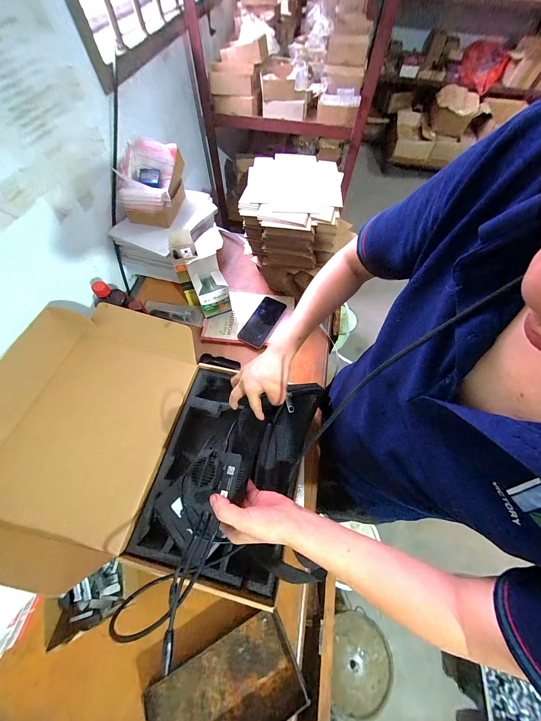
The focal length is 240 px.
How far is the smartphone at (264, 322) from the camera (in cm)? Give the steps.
Edges: (275, 299), (246, 345)
Physical size across the line of sight ≈ 15.5 cm
Size in the image = √((275 − 246)² + (345 − 299)²) = 54 px
Distance from the camera = focal length × physical size / size in the image = 240 × 15.5 / 54 = 68.9 cm
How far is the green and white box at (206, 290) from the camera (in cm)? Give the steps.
Edges: (197, 256), (219, 315)
Physical size across the line of sight ≈ 16.7 cm
Size in the image = √((219 − 197)² + (315 − 256)²) = 63 px
Distance from the camera = focal length × physical size / size in the image = 240 × 16.7 / 63 = 63.6 cm
